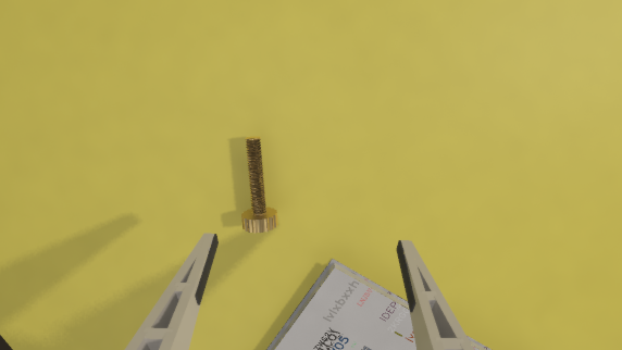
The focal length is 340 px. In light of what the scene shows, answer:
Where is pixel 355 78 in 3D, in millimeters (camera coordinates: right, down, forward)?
(23, -50, 179)

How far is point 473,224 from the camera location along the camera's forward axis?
0.673ft

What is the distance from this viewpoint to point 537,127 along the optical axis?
0.192 meters

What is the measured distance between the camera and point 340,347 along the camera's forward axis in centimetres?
20.9

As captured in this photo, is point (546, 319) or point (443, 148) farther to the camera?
point (546, 319)

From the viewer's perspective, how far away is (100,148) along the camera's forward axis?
0.591 feet

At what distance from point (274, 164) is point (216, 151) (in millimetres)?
32

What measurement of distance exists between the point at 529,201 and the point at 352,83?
0.418ft

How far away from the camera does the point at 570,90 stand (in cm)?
18.8

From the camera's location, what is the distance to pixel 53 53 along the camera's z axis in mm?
167

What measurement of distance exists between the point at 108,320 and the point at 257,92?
0.532 feet

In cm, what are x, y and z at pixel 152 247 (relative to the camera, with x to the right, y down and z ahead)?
(-9.0, 4.1, 19.6)

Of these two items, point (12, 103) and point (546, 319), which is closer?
point (12, 103)

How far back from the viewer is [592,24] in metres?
0.179

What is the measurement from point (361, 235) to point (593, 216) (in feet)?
0.468

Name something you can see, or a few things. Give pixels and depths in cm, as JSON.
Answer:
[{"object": "bolt", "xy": [259, 212], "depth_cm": 18.1}]

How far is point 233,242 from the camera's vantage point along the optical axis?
19.9 cm
